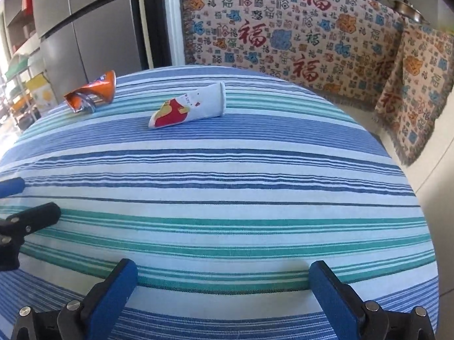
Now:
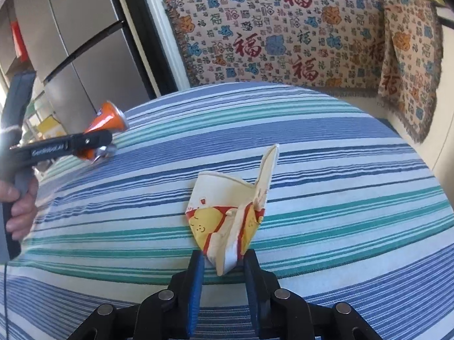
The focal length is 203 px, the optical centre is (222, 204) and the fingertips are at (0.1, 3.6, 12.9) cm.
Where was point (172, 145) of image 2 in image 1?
[146, 122]
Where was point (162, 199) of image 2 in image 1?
[121, 181]
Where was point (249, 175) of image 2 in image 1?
[220, 169]
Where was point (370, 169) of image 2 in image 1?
[355, 186]
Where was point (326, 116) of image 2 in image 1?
[318, 119]
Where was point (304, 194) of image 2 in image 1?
[277, 201]
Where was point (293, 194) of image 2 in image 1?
[265, 199]
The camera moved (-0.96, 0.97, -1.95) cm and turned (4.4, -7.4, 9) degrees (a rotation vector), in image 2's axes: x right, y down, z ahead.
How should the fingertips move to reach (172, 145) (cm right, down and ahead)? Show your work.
In image 1: (146, 122)
Lens distortion: too large to triangulate
Estimated depth ≈ 25.2 cm
Right of the camera ≈ -6.5 cm
Down from the camera ≈ -7.8 cm
From the fingertips = (right, down, depth) − fingertips = (-6.5, -7.8, 25.2) − (0.1, 3.6, 12.9) = (-6.6, -11.4, 12.3) cm
Between the fingers? no
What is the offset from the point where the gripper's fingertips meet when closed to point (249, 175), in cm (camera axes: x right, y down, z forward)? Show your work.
In image 1: (220, 169)
Lens distortion: small
Without the rotation = (220, 169) rotated by (-4.4, 7.4, -9) degrees = (242, 183)
Shift in y = 183 − 175 = 8 px, too small to triangulate
Estimated depth ≈ 18.6 cm
Right of the camera = (x − centre x) × depth / focal length = (249 − 222) × 18.6 / 203 = 2.5 cm
Down from the camera = (y − centre y) × depth / focal length = (175 − 204) × 18.6 / 203 = -2.7 cm
From the fingertips = (right, down, depth) − fingertips = (2.5, -2.7, 18.6) − (0.1, 3.6, 12.9) = (2.4, -6.3, 5.7) cm
Between the fingers? no
